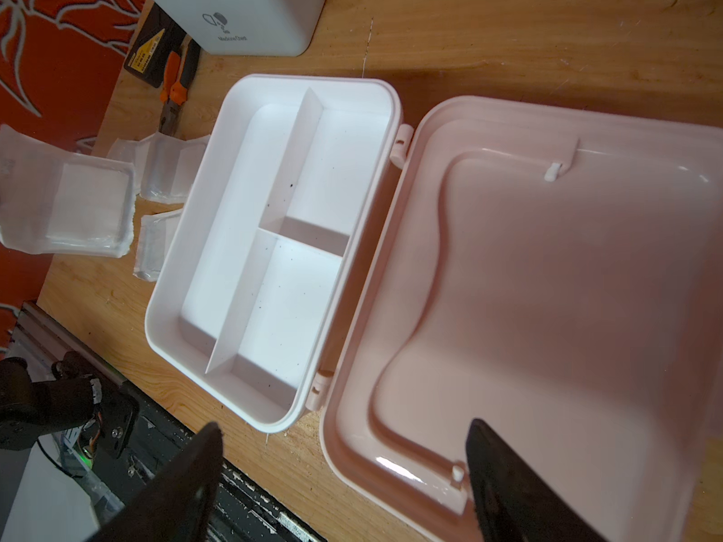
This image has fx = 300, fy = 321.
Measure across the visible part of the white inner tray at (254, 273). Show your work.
True size ≈ 21.9 cm
Edges: (213, 394), (320, 78)
Size in pixels = √((320 - 213)² + (394 - 78)²) = 334 px
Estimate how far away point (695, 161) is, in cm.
14.5
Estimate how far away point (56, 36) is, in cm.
54.8
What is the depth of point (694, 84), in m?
0.233
